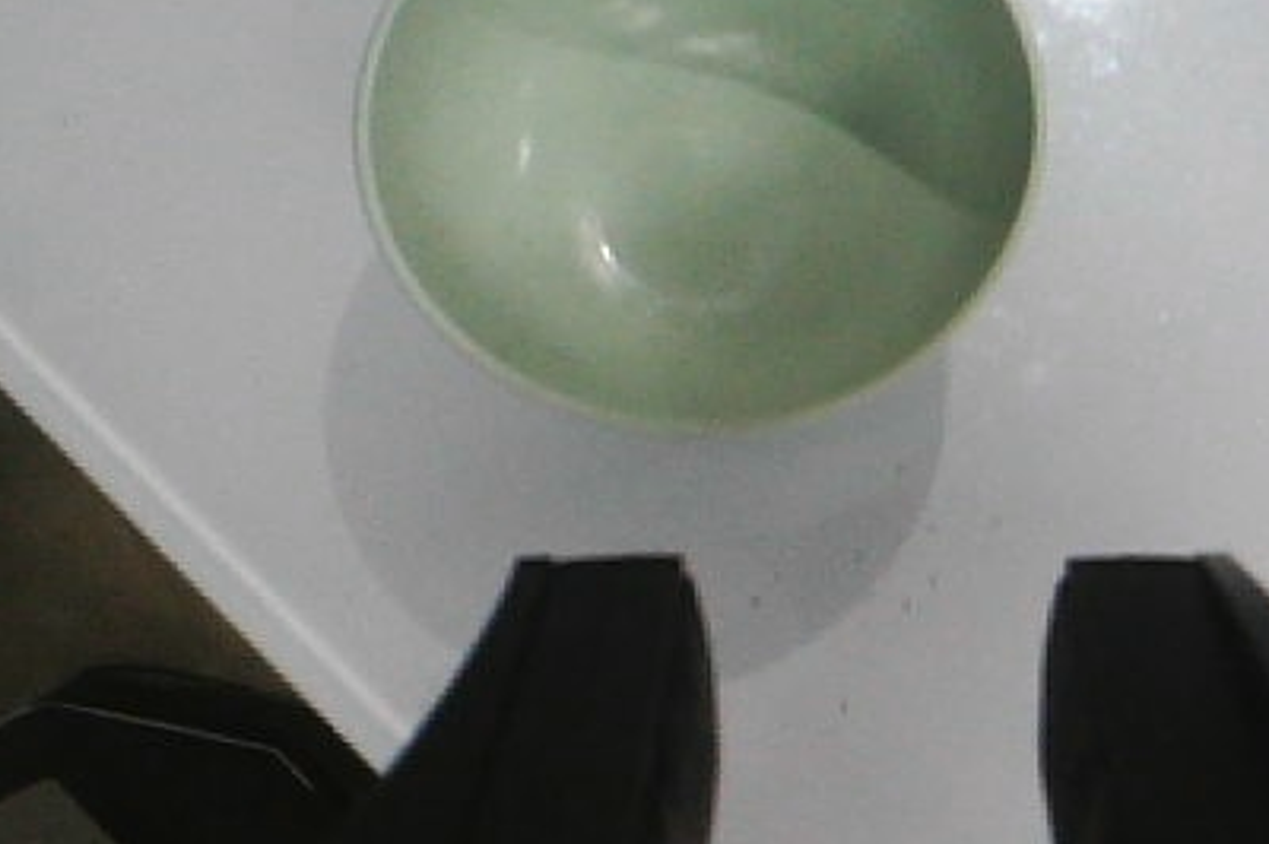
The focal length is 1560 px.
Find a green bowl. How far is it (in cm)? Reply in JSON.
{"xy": [699, 93], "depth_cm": 35.4}
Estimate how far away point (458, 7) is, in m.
0.318
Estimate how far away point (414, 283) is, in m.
0.288
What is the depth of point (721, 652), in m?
0.329
